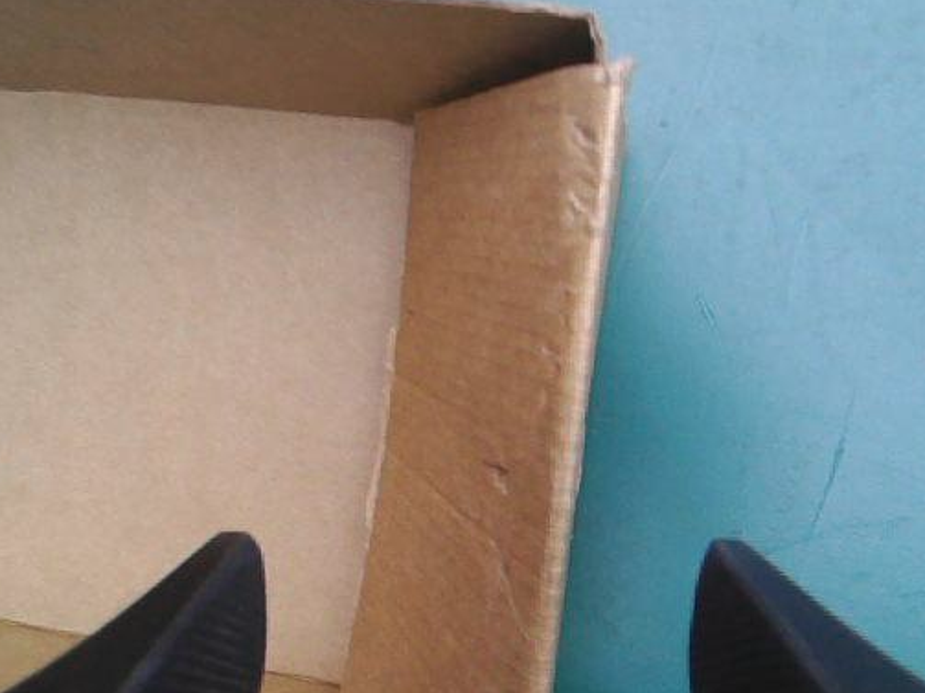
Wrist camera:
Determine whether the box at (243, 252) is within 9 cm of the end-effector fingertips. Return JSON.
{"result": false}
